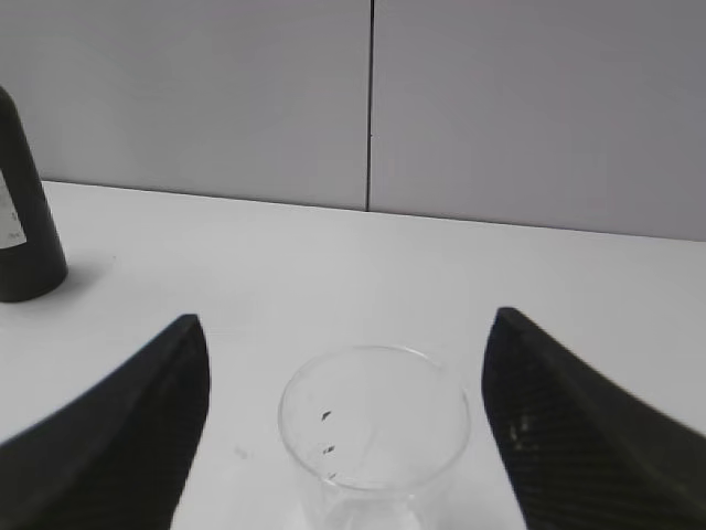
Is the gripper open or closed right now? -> Open, fingers apart
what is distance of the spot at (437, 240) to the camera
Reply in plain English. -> Maybe 479 millimetres.
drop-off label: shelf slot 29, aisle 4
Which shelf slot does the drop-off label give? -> Slot 29
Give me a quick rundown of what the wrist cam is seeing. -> A clear, round-rimmed container stands on a white surface at the bottom centre, with a dark gripper finger on either side of it. A dark bottle-like object with a pale label is partly in view at the left edge. Behind the surface are plain grey panels with a dark vertical seam between them.
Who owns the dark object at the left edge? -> Can't tell from the photo
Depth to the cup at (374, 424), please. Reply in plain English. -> It's 306 millimetres away.
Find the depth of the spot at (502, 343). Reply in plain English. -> About 111 millimetres.
